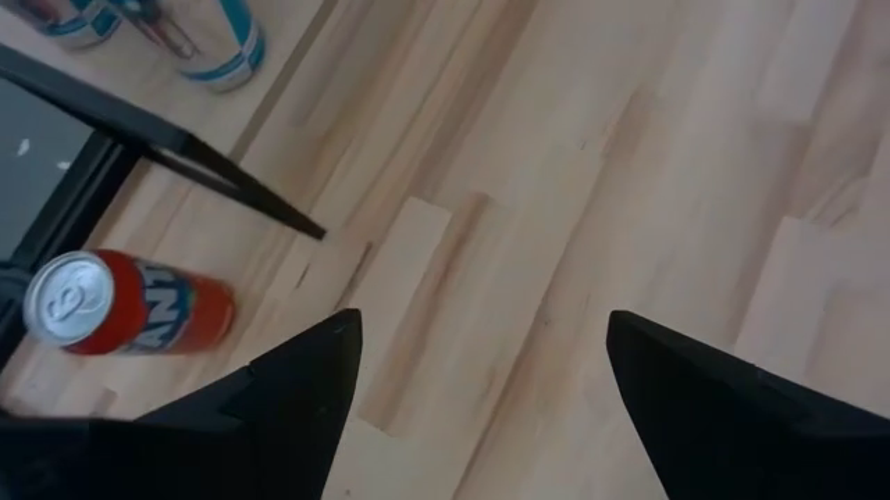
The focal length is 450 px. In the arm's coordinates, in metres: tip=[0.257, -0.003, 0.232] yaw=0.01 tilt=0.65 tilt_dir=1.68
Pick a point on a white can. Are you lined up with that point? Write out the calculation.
White can: pixel (205, 32)
Spot straight below the gripper: (488, 371)
Error right in the picture ~ -0.128 m
Error up in the picture ~ 0.146 m
Picture right, in the arm's axes = (cos(yaw), sin(yaw)) = (cos(0.01), sin(0.01)) = (1.000, 0.010)
Picture up, in the arm's axes = (-sin(yaw), cos(yaw)) = (-0.010, 1.000)
Move = error right * picture right + error up * picture up = -0.128 * (1.000, 0.010) + 0.146 * (-0.010, 1.000) = (-0.129, 0.145) m
Goal = tip + move = (0.257, -0.003) + (-0.129, 0.145) = (0.128, 0.142) m
Length of the move = sqrt((-0.129)**2 + 0.145**2) = 0.194 m
Lined up (within 0.02 m)? 0.194 >= 0.02, so no
